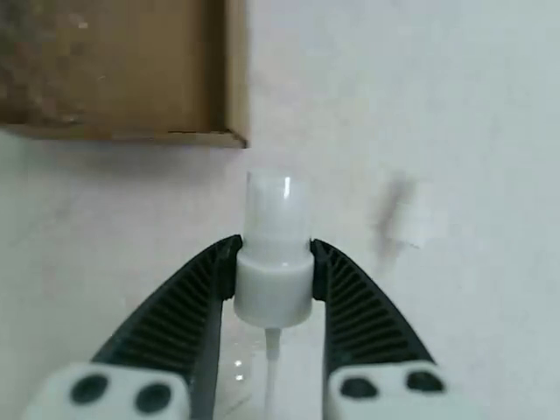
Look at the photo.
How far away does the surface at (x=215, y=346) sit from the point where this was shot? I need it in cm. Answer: Close to 10.5 cm.
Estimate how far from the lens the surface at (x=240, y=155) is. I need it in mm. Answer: It's 261 mm away.
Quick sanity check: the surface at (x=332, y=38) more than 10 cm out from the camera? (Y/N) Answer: Y
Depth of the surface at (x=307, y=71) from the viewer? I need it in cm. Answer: Close to 25.9 cm.
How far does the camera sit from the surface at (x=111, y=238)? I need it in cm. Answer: Estimated at 26.4 cm.
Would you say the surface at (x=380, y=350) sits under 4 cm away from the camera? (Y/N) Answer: N
